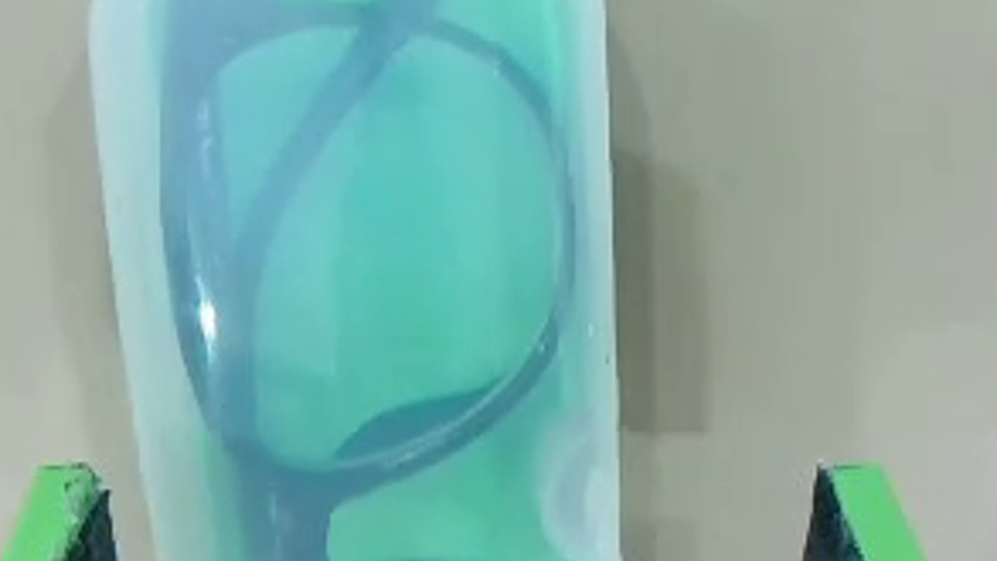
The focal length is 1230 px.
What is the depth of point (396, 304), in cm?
14.3
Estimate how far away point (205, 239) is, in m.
0.14
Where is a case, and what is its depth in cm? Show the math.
Pixel: (369, 399)
Opposite edges: (132, 403), (615, 387)
Size in the image = √((615 - 132)² + (403 - 387)²) = 483 px
Physical size ≈ 6.2 cm
Distance from the camera = focal length × physical size / size in the image = 1230 × 6.2 / 483 = 15.8 cm
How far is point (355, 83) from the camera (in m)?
0.14
